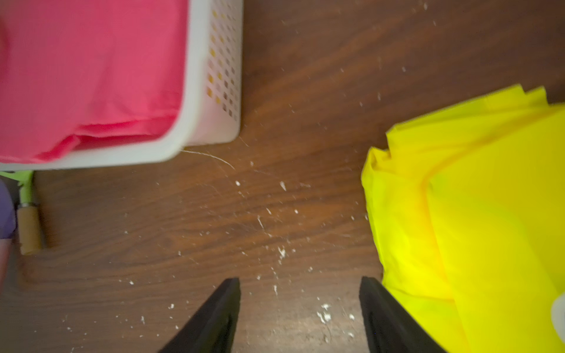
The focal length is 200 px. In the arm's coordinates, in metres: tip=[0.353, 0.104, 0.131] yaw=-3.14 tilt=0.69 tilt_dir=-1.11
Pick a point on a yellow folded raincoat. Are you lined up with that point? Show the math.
Yellow folded raincoat: at (474, 214)
Where the gripper would land if it went straight down: (329, 248)
Offset right in the picture ≈ 0.104 m
Offset up in the picture ≈ 0.035 m
Picture right, in the arm's axes = (cos(yaw), sin(yaw)) = (cos(-3.14), sin(-3.14)) = (-1.000, -0.002)
Picture up, in the arm's axes = (-sin(yaw), cos(yaw)) = (0.002, -1.000)
Move = offset right × picture right + offset up × picture up = 0.104 × (-1.000, -0.002) + 0.035 × (0.002, -1.000) = (-0.104, -0.035) m
Target = tip + move = (0.353, 0.104) + (-0.104, -0.035) = (0.249, 0.069) m
Length of the move = √((-0.104)² + (-0.035)²) = 0.110 m
Lined up (within 0.02 m)? 0.110 ≥ 0.02, so no
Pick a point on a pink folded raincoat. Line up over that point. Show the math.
Pink folded raincoat: at (86, 66)
Where the gripper would land if it went straight down: (329, 248)
Offset right in the picture ≈ -0.179 m
Offset up in the picture ≈ 0.144 m
Picture right, in the arm's axes = (cos(yaw), sin(yaw)) = (cos(-3.14), sin(-3.14)) = (-1.000, -0.002)
Picture up, in the arm's axes = (-sin(yaw), cos(yaw)) = (0.002, -1.000)
Move = offset right × picture right + offset up × picture up = -0.179 × (-1.000, -0.002) + 0.144 × (0.002, -1.000) = (0.179, -0.144) m
Target = tip + move = (0.353, 0.104) + (0.179, -0.144) = (0.532, -0.040) m
Length of the move = √(0.179² + (-0.144)²) = 0.230 m
Lined up before moving (within 0.02 m)? 0.230 ≥ 0.02, so no
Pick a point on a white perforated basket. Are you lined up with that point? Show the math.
White perforated basket: at (214, 91)
Where the gripper would land if it went straight down: (329, 248)
Offset right in the picture ≈ -0.081 m
Offset up in the picture ≈ 0.126 m
Picture right, in the arm's axes = (cos(yaw), sin(yaw)) = (cos(-3.14), sin(-3.14)) = (-1.000, -0.002)
Picture up, in the arm's axes = (-sin(yaw), cos(yaw)) = (0.002, -1.000)
Move = offset right × picture right + offset up × picture up = -0.081 × (-1.000, -0.002) + 0.126 × (0.002, -1.000) = (0.081, -0.126) m
Target = tip + move = (0.353, 0.104) + (0.081, -0.126) = (0.434, -0.022) m
Length of the move = √(0.081² + (-0.126)²) = 0.150 m
Lined up (within 0.02 m)? 0.150 ≥ 0.02, so no
